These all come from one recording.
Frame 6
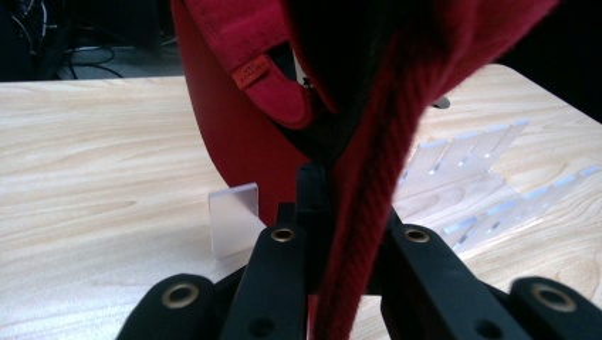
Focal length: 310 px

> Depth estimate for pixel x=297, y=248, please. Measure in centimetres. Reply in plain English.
About 6.9 cm from the camera.
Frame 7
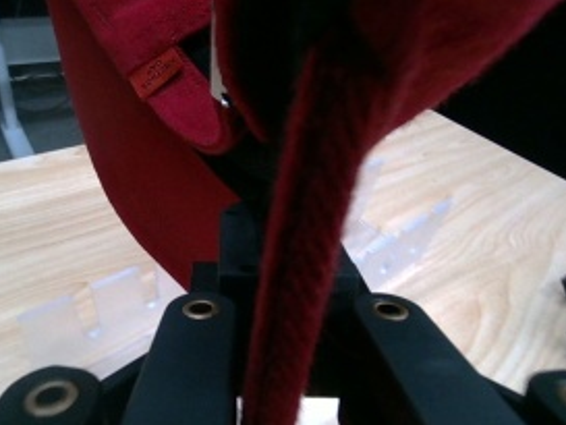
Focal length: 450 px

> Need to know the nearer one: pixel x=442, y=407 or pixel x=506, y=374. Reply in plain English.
Pretty sure it's pixel x=442, y=407.
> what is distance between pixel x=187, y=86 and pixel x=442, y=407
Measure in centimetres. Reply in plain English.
I'd say 12.3 cm.
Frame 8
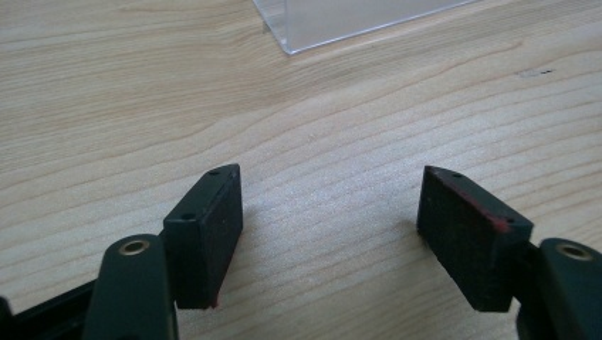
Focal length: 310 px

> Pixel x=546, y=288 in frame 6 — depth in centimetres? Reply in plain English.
Close to 5.9 cm.
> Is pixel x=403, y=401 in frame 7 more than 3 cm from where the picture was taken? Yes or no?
Yes
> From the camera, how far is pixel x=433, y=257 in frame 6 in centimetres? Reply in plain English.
6.7 cm, roughly.
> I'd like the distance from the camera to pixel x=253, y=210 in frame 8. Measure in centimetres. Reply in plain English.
Around 15.3 cm.
